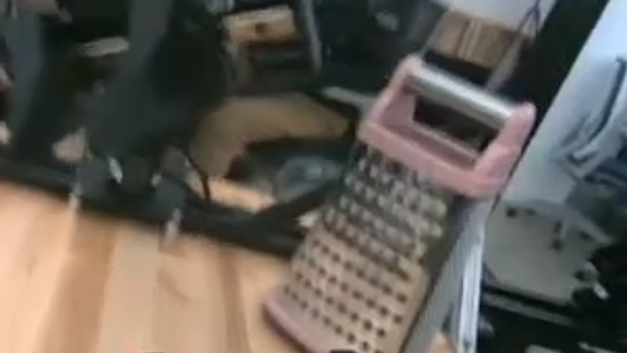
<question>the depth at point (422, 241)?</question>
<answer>I'd estimate 555 mm.</answer>
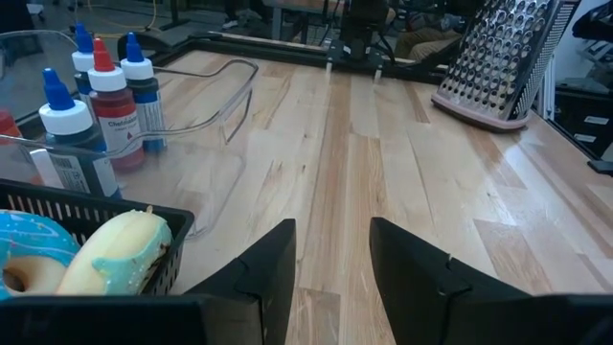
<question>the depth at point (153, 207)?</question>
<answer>I'd estimate 204 mm.</answer>
